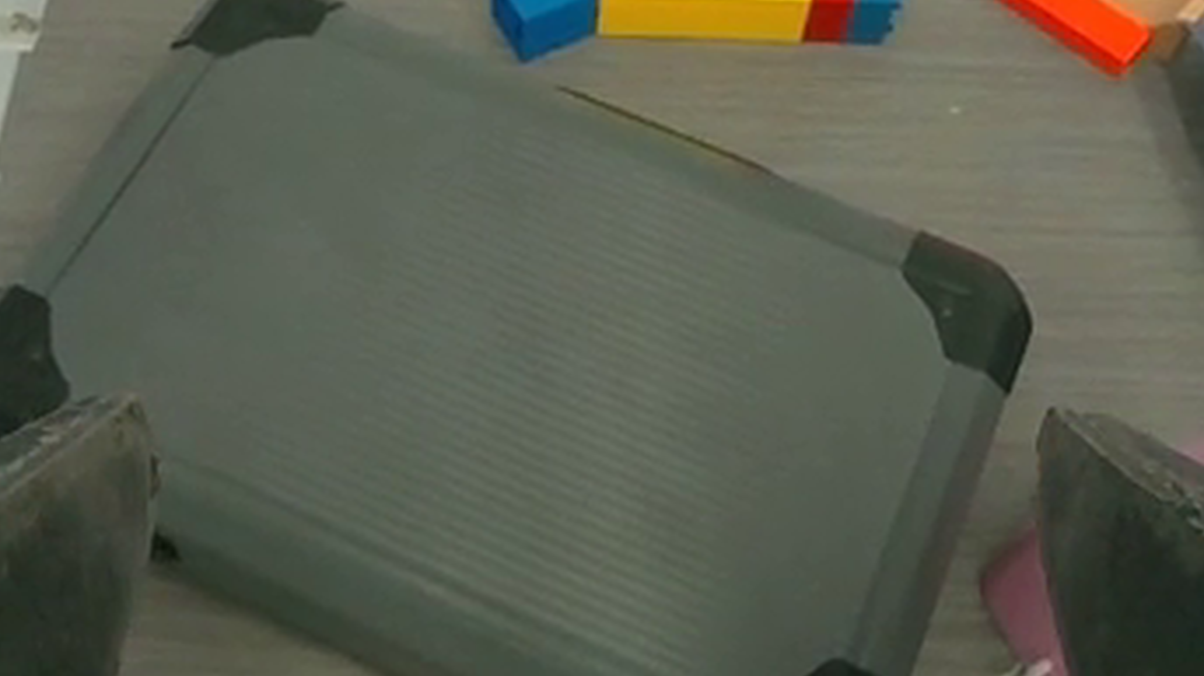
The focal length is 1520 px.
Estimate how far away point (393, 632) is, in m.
0.472
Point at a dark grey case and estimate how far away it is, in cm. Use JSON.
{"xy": [498, 352], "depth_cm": 51.3}
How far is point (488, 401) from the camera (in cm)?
50.4
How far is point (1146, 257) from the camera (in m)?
0.669
